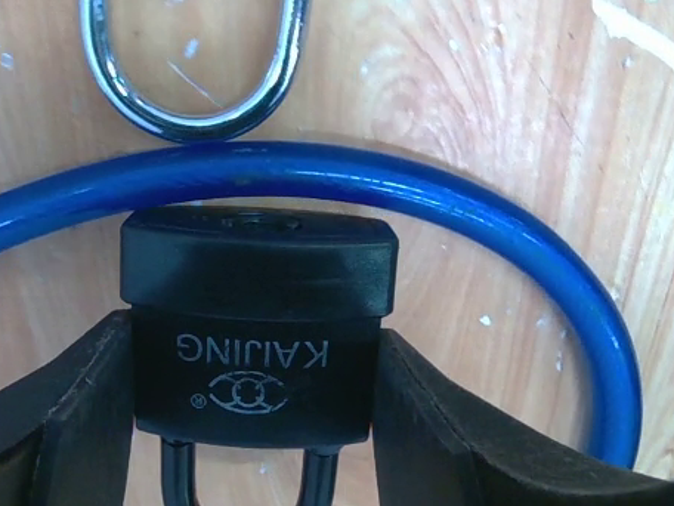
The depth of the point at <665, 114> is 15.4cm.
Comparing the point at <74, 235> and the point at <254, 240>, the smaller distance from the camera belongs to the point at <254, 240>.
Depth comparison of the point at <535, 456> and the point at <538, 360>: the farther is the point at <538, 360>.
